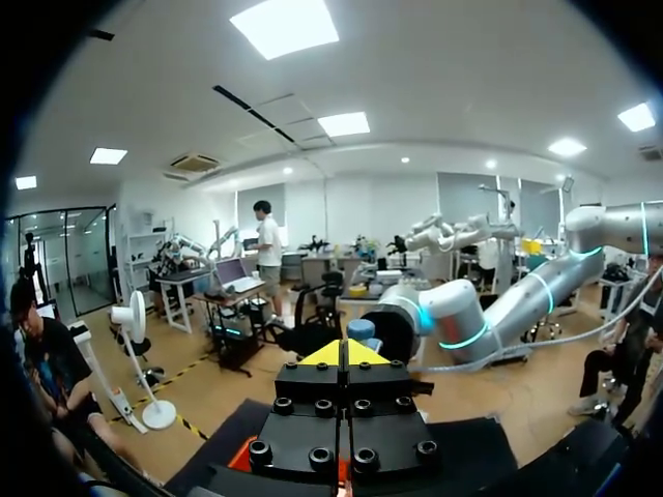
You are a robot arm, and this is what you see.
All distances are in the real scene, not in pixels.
Distance of point column 479, row 202 relative to point column 314, row 271? No need to be exact. Tell me briefly.

Roughly 13 feet.

I'd like to know which is nearer the camera: point column 213, row 208 or point column 500, row 111. Tell me briefly.

That would be point column 500, row 111.

please estimate depth for point column 173, row 364
No need to be exact. Tell me briefly.

Close to 5 feet.

I'd like to know the distance between point column 173, row 364 and point column 379, row 294. No need to be exact. Tell me briefly.

About 7 feet apart.

Tell me: point column 479, row 202 or point column 490, row 319, which is nearer the camera? Tell me briefly.

It's point column 490, row 319.

Find out if point column 314, row 271 is farther than 27 feet from the camera
(Y/N)

N

